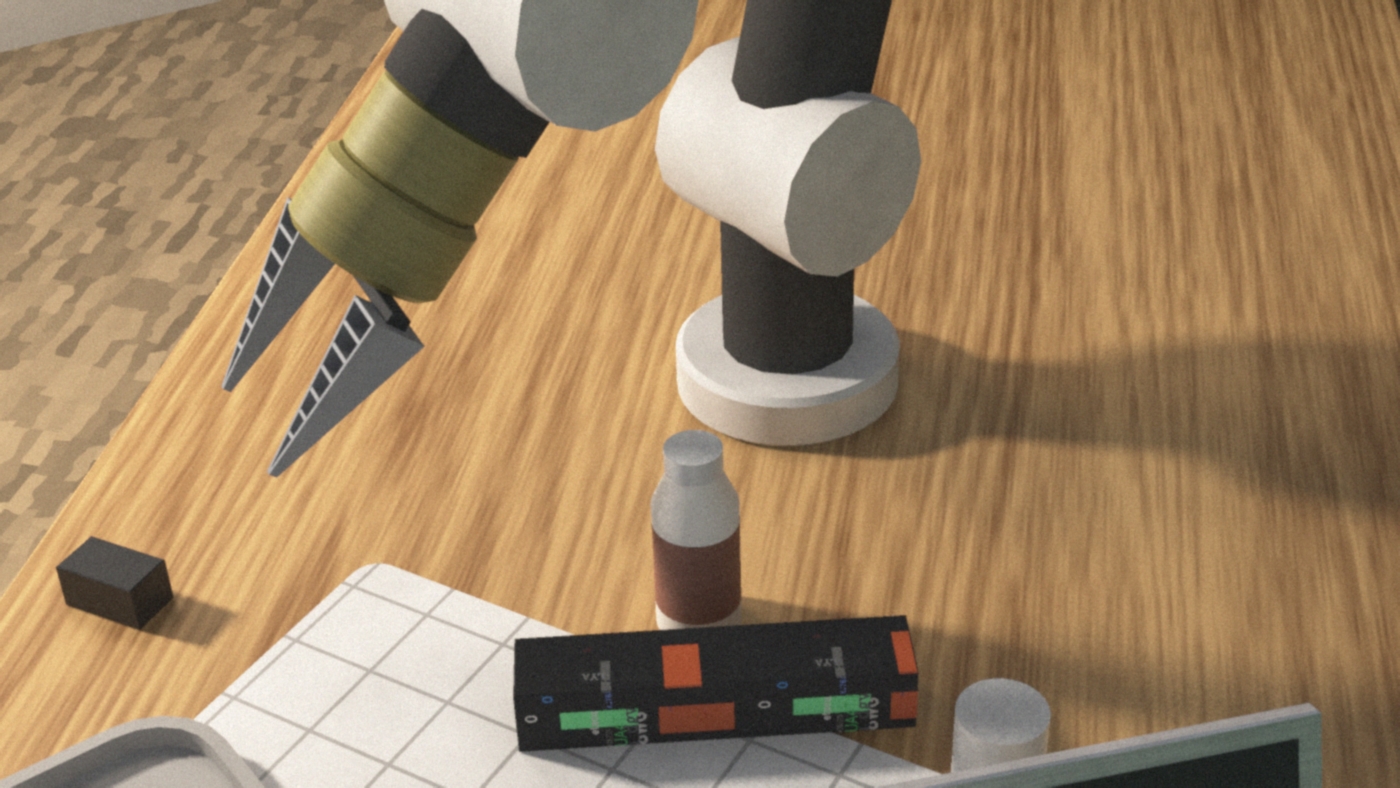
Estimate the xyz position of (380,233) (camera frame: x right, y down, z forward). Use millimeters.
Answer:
(-146, -73, 912)

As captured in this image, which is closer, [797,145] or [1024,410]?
[797,145]

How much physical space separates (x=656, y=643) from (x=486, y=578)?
14.4 cm

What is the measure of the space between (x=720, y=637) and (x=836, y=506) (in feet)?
0.563

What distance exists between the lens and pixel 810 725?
97.8 cm

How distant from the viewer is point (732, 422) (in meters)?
1.178

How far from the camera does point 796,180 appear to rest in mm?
1071

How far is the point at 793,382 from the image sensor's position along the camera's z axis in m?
1.174

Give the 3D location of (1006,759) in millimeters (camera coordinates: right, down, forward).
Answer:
(139, 165, 902)

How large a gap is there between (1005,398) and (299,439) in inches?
18.47

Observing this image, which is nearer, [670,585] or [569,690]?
[569,690]

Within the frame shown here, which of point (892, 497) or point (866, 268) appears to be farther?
point (866, 268)

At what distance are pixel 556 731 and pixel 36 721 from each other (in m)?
0.268

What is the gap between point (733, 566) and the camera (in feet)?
3.353

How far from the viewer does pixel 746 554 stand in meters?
1.100

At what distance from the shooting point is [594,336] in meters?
1.284

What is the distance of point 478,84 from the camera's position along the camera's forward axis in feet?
2.948
